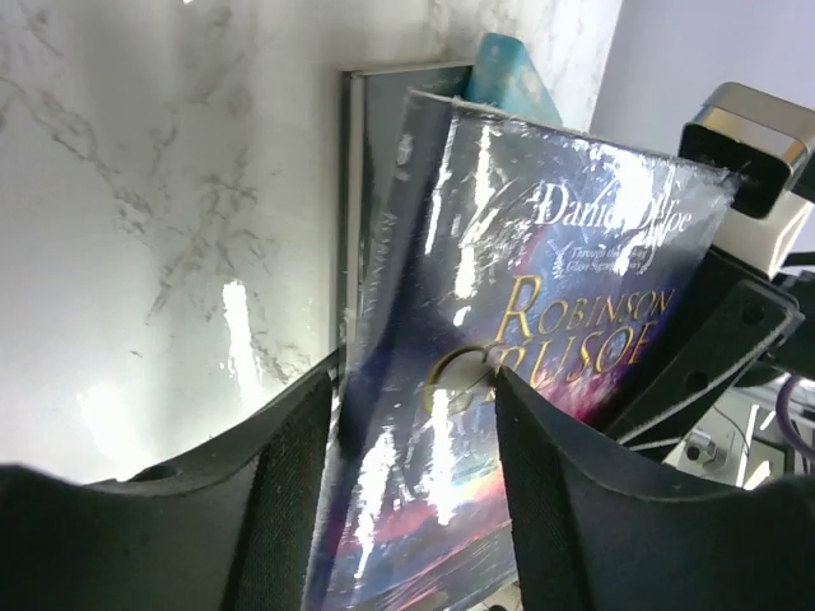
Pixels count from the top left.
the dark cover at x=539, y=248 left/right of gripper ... Right
